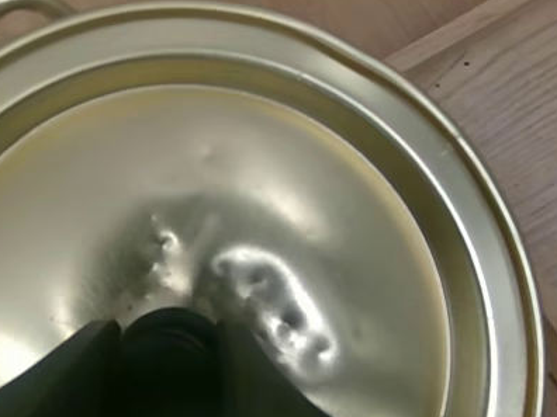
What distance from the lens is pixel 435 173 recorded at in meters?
0.140

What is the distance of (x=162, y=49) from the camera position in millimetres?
134

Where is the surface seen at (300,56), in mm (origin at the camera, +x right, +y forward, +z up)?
(5, 137, 38)

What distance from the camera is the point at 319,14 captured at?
236 mm

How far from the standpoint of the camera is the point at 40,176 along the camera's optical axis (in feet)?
0.450

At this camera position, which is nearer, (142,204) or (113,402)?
(113,402)

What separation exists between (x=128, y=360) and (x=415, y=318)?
0.074 meters

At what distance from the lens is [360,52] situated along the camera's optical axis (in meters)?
0.137

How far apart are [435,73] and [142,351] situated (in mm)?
166

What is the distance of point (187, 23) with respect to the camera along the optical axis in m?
0.134

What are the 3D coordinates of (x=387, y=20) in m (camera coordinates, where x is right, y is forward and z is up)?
(0.046, 0.237, 0.080)

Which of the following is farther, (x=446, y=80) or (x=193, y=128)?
(x=446, y=80)

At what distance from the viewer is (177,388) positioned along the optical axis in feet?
0.363

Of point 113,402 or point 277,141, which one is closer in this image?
point 113,402

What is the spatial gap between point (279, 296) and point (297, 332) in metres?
0.010

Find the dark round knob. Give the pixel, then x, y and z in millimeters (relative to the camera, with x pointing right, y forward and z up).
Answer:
(170, 376), at (-22, 111, -35)

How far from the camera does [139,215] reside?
13.9 centimetres

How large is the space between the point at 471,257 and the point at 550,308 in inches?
2.87
